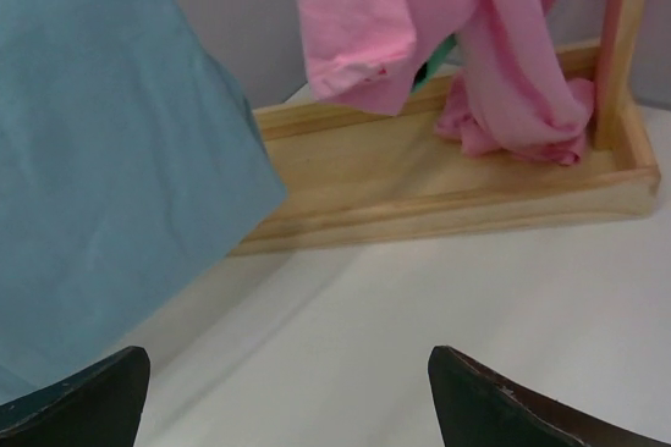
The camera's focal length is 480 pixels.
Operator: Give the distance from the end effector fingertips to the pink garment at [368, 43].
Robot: 196 millimeters away.
